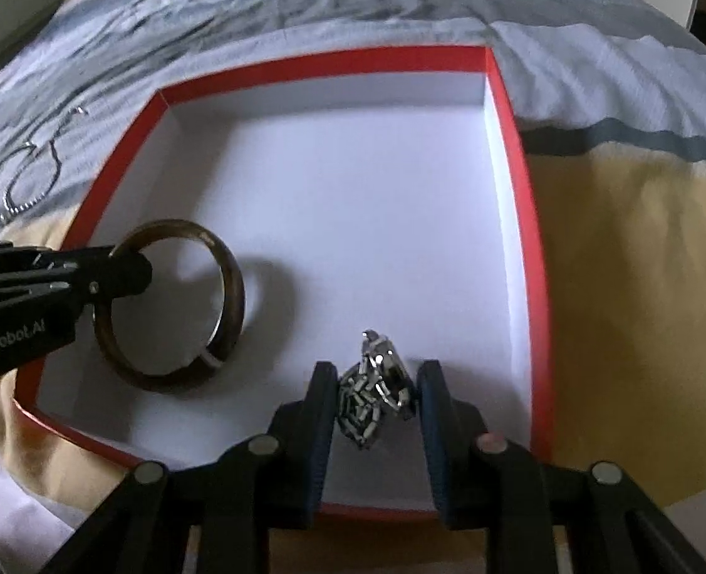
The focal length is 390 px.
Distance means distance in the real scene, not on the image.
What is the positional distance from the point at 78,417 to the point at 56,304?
90mm

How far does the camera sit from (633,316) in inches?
4.83

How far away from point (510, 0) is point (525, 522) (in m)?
0.473

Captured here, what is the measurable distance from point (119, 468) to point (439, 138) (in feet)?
0.701

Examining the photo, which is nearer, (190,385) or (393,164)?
(190,385)

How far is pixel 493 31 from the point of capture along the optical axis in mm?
260

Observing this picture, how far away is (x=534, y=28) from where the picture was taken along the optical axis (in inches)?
10.42

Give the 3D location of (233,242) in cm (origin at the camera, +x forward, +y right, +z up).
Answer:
(17.3, -5.6, 2.0)

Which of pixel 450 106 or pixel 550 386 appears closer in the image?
pixel 550 386

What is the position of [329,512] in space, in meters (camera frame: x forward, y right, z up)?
(0.085, -0.007, -0.057)

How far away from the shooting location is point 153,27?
41.5cm

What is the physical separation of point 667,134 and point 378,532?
0.267 metres

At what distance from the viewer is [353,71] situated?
188 millimetres

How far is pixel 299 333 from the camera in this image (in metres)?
0.147

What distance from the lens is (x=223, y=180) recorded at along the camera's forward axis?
7.67 inches

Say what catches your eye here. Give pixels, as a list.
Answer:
- bangle (231, 281)
- crumpled silver chain bracelet (372, 391)

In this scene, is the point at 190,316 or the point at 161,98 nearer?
the point at 190,316

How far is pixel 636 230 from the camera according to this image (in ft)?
0.460
